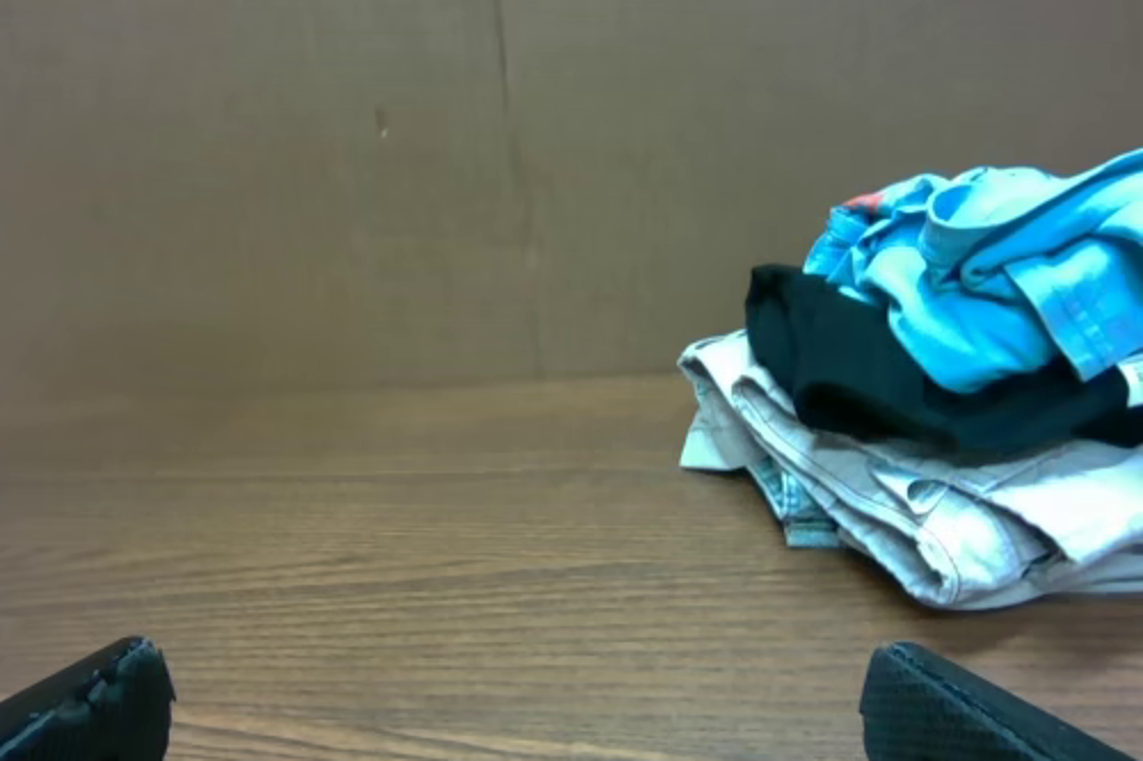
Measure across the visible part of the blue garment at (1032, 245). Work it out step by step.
Real span ≈ 8.2 cm
Edges: (1023, 170), (1047, 363)
Span in pixels = √((1047 - 1023)² + (363 - 170)²) = 194 px
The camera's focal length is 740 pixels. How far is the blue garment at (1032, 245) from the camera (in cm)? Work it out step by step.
Depth = focal length × real span / span in pixels = 740 × 8.2 / 194 = 31.3 cm
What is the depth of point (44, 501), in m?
0.562
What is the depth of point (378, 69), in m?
0.544
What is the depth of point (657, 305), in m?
0.598
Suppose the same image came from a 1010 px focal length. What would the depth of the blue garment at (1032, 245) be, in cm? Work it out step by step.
Depth = focal length × real span / span in pixels = 1010 × 8.2 / 194 = 42.7 cm
